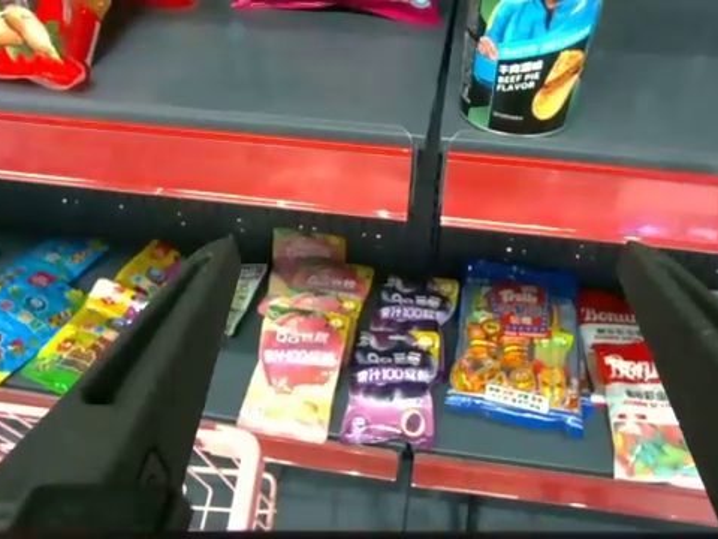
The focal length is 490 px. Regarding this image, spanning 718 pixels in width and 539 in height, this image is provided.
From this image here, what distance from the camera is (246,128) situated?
273mm

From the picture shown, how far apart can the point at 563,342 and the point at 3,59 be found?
60.0cm

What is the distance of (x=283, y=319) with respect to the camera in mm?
644

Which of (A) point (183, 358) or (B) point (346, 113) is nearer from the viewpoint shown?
(A) point (183, 358)

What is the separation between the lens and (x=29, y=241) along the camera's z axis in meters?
0.811

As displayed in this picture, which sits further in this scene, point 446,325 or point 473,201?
point 446,325

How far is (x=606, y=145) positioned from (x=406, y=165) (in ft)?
0.338

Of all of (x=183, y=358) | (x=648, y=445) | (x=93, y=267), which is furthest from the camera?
(x=93, y=267)

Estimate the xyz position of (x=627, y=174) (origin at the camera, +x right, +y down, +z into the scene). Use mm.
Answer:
(135, -48, 237)

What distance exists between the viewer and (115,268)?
2.514ft

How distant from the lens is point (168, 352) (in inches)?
3.52

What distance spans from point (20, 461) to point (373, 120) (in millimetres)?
235

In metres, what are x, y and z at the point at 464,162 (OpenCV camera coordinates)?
(0.055, -0.055, 0.252)

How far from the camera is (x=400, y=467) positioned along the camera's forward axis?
56.5 centimetres

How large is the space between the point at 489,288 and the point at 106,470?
0.625 meters

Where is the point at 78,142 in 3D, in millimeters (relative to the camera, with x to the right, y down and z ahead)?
(-163, -73, 297)

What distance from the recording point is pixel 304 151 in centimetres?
26.8

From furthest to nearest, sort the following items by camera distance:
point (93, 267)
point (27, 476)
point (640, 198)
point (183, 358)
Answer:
1. point (93, 267)
2. point (640, 198)
3. point (183, 358)
4. point (27, 476)

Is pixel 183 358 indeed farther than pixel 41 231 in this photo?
No

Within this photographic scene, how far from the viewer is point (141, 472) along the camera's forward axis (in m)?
0.077

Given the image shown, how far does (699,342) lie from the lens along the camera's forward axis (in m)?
0.089

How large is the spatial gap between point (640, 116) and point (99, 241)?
0.773 m

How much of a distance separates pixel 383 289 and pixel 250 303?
0.616 ft
